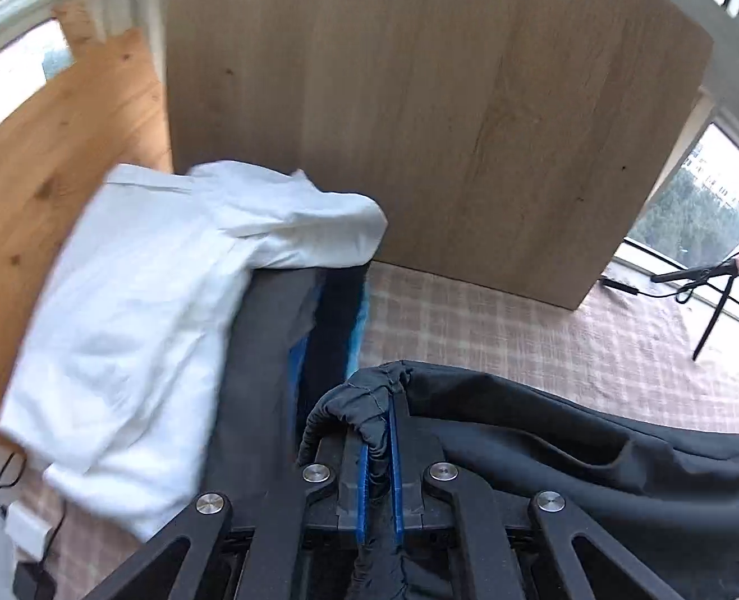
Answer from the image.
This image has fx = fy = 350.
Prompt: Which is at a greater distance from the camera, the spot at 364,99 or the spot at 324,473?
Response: the spot at 364,99

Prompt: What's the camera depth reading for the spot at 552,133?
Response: 25.3 cm

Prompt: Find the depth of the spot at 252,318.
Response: 20.9 cm

